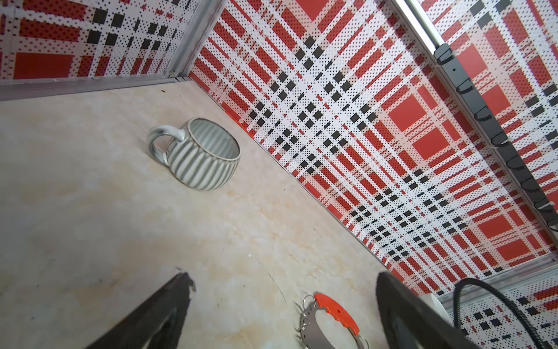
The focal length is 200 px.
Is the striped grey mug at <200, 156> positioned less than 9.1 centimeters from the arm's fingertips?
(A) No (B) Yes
(A)
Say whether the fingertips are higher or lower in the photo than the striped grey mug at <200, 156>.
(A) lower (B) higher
(A)
